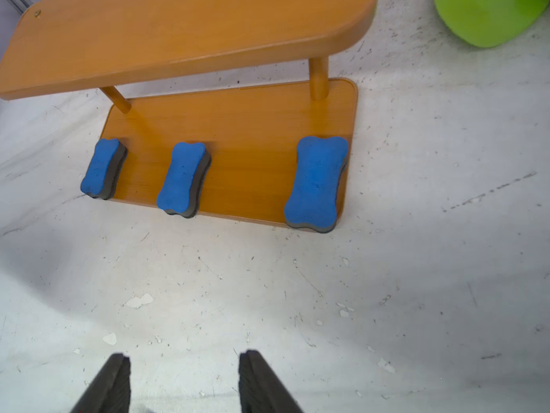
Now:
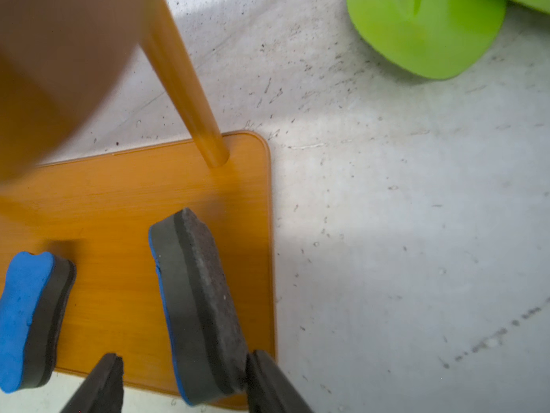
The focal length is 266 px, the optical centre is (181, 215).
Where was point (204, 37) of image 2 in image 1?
hidden
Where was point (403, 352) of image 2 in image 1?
[421, 205]
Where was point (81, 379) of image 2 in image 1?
[215, 217]
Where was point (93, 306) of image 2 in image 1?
[224, 178]
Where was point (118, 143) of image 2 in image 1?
[238, 81]
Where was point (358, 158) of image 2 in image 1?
[418, 99]
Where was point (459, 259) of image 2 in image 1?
[468, 158]
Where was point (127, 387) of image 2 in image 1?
[244, 221]
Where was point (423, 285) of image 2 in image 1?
[442, 172]
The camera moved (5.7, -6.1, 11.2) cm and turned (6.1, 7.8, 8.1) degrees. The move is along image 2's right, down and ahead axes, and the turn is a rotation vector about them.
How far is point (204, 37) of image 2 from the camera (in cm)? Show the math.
Same point in image 1: hidden, so can't triangulate
Estimated depth ≈ 22.2 cm
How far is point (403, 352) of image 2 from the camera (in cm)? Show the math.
Same point in image 1: (421, 205)
Lens distortion: small, but non-square pixels can throw off triangulation
Estimated depth ≈ 11.1 cm
